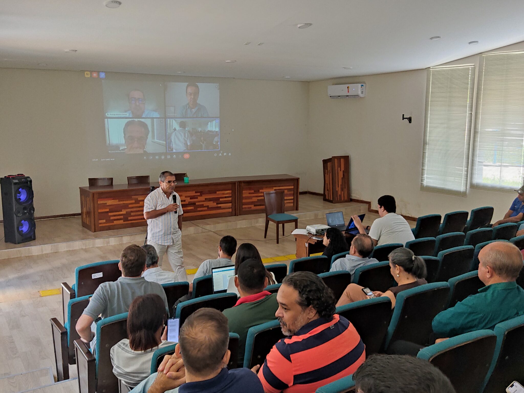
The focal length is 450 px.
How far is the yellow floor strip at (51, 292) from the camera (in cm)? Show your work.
Endpoints: (39, 294), (61, 291)
Physical span ≈ 27.7 cm
Apparent span = sqrt((61 - 39)^2 + (294 - 291)^2) = 22 px
Distance = focal length * physical span / apparent span = 450 * 27.7 / 22 = 566.6 cm
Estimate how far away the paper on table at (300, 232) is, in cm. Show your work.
Endpoints: (292, 232), (308, 232)
Physical span ≈ 23.1 cm
Apparent span = 308 - 292 = 16 px
Distance = focal length * physical span / apparent span = 450 * 23.1 / 16 = 649.7 cm
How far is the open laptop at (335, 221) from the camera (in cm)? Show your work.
Endpoints: (326, 220), (344, 220)
Physical span ≈ 24.5 cm
Apparent span = 344 - 326 = 18 px
Distance = focal length * physical span / apparent span = 450 * 24.5 / 18 = 612.5 cm
